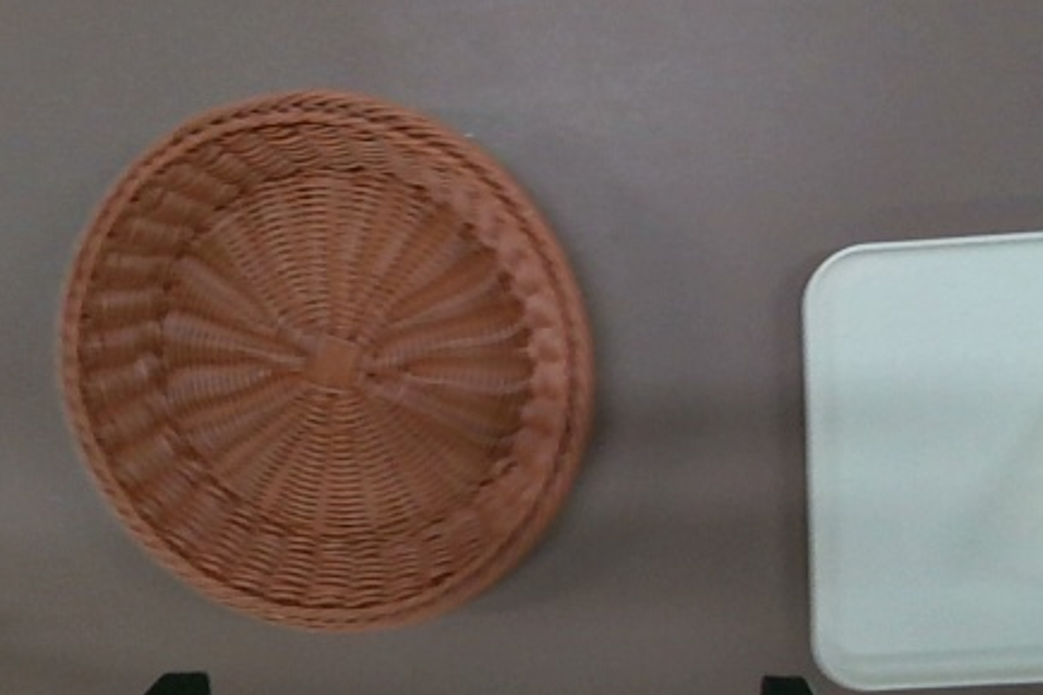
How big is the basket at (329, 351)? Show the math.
Actual span ≈ 29.0 cm
Edge pixels: (326, 94), (326, 629)
Span in the image = 629 − 94 = 535 px
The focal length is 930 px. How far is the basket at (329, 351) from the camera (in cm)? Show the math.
Depth = focal length × actual span / span in the image = 930 × 29.0 / 535 = 50.4 cm
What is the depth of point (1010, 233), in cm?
51.4
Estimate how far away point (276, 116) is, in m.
0.472
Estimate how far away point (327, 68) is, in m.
0.522
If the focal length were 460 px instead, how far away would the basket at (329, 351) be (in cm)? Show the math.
Depth = focal length × actual span / span in the image = 460 × 29.0 / 535 = 24.9 cm
